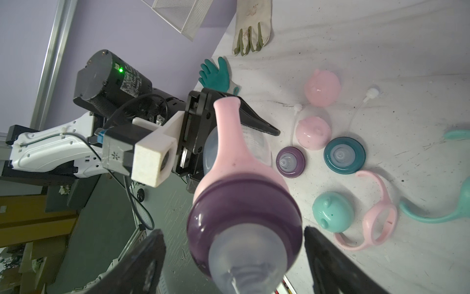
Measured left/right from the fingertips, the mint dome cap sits 18 centimeters to the right.
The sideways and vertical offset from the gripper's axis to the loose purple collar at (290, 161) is 13 centimeters to the right and 11 centimeters down.
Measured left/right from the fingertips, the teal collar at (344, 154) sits 21 centimeters to the right.
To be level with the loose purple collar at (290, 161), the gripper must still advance 25 centimeters.
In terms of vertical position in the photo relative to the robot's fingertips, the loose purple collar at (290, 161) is further up.
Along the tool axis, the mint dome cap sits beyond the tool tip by 15 centimeters.
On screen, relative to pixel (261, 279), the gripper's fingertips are higher.
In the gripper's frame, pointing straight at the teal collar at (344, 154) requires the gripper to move down.
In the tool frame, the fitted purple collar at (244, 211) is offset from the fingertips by 1 centimeter to the right, 3 centimeters up and 1 centimeter back.
